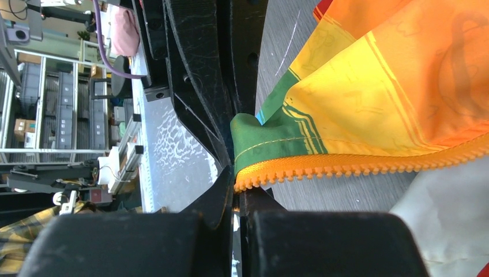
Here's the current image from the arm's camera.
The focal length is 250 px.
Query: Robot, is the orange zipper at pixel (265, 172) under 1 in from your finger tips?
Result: No
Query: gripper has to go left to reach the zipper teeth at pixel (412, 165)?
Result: No
